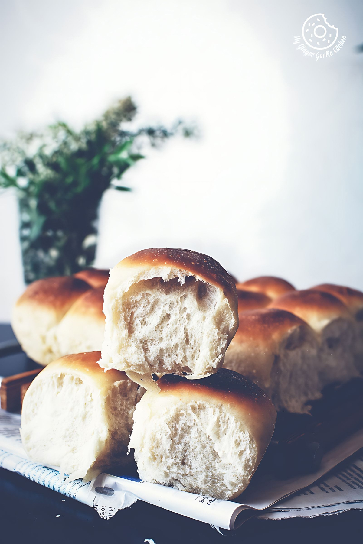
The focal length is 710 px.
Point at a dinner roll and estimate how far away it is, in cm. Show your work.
Pixel: (203, 433)
Endpoints: (130, 448), (275, 418)
Size in pixels = √((275 − 130)² + (448 − 418)²) = 148 px
Real size ≈ 6.8 cm
Depth = focal length × real size ÷ size in pixels = 710 × 6.8 ÷ 148 = 32.6 cm
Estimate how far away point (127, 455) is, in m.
0.351
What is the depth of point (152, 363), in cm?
33.3
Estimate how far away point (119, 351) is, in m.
0.327
